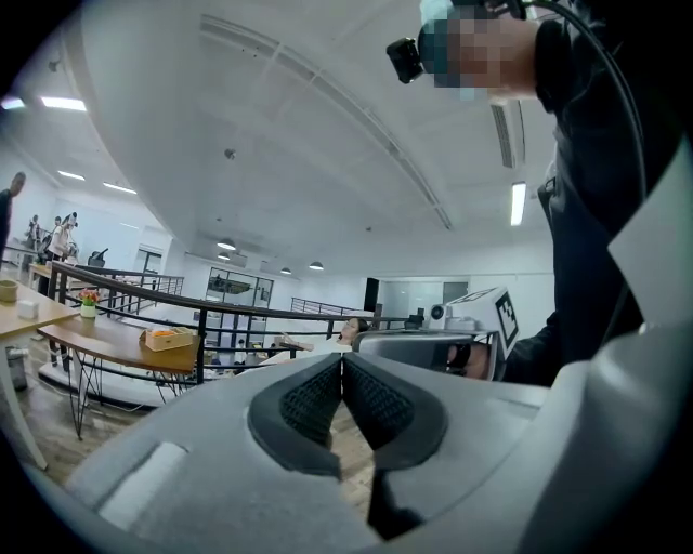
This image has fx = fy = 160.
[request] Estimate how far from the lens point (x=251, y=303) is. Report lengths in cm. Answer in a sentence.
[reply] Looking through the camera, point (x=251, y=303) is about 741.1 cm away.
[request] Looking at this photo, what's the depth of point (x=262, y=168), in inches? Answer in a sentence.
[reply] Point (x=262, y=168) lies at roughly 109.9 in from the camera.
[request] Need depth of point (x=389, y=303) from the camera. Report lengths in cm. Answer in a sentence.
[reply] Point (x=389, y=303) has a depth from the camera of 664.9 cm.
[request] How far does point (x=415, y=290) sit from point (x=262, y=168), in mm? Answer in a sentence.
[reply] Measured point to point, point (x=262, y=168) and point (x=415, y=290) are 6253 mm apart.
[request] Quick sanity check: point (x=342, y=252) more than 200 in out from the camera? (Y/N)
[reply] Y
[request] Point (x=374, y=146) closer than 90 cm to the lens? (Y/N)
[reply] N
